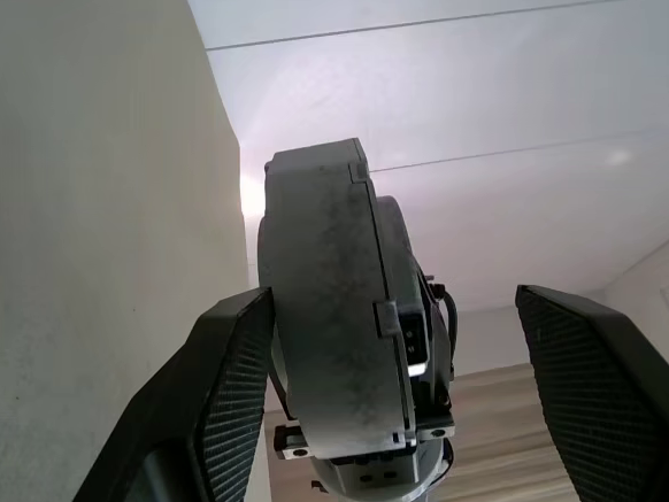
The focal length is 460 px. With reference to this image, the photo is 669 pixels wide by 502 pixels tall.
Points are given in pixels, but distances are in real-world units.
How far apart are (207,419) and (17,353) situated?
0.17 meters

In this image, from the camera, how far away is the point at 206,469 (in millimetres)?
61

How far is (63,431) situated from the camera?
20.3 cm

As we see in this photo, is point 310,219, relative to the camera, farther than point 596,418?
Yes

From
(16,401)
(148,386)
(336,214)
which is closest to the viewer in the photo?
(148,386)

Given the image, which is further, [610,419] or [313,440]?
[313,440]

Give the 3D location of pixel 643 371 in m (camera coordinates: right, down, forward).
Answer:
(0.044, 0.017, 0.063)

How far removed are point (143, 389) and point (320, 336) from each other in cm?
4.1

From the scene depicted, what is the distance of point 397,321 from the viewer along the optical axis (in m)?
0.10

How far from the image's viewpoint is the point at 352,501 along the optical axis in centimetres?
19.7

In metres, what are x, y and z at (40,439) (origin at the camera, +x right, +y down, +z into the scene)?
(-0.121, 0.078, 0.187)

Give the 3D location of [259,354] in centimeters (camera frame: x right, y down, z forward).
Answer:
(-1.4, 1.9, 8.4)

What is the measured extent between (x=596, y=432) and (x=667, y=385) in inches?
0.64

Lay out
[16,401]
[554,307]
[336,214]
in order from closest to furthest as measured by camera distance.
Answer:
[554,307] → [336,214] → [16,401]

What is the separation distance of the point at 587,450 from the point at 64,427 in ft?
0.70

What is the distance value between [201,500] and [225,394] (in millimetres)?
14

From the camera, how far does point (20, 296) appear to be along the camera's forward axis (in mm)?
194

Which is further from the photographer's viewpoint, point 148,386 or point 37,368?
point 37,368

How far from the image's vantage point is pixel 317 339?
0.327 feet

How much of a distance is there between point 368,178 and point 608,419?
0.243 ft

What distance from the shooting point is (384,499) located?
195mm

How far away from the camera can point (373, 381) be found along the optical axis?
9.9cm

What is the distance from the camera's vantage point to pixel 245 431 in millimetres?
78
